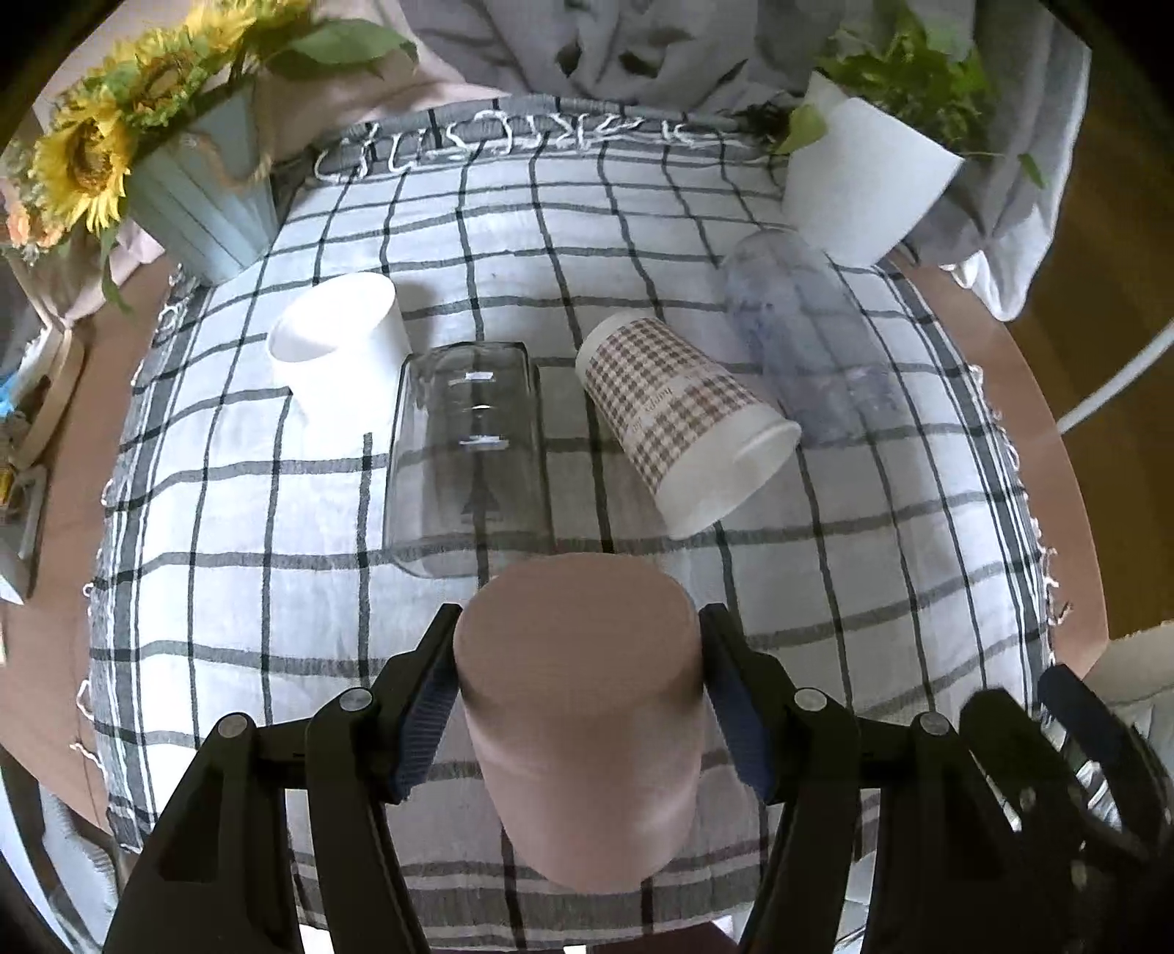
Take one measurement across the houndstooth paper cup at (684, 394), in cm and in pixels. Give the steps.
Actual size ≈ 9.9 cm
Edge pixels: (639, 315), (745, 500)
Size in pixels = sqrt((745 - 639)^2 + (500 - 315)^2) = 213 px
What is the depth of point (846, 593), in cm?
20.4
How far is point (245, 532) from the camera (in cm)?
19.7
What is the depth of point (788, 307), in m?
0.200
